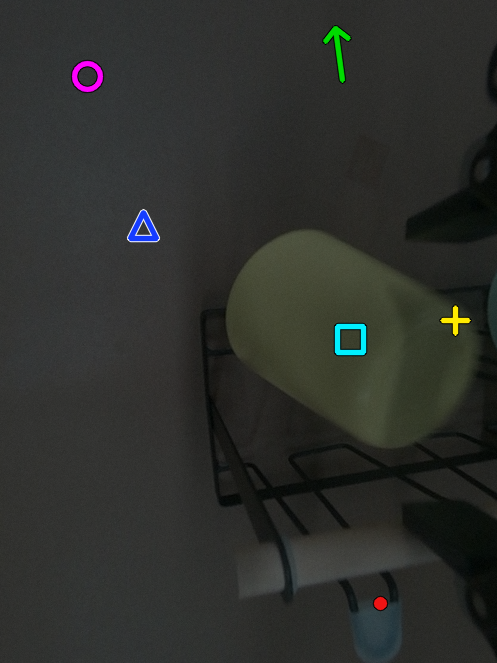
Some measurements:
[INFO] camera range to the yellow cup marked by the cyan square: 160 mm
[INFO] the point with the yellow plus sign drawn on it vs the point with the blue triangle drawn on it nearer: The point with the yellow plus sign drawn on it
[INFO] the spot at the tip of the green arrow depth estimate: 289 mm
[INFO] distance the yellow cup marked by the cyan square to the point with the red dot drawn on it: 95 mm
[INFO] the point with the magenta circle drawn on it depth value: 265 mm
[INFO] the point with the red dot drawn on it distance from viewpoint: 161 mm
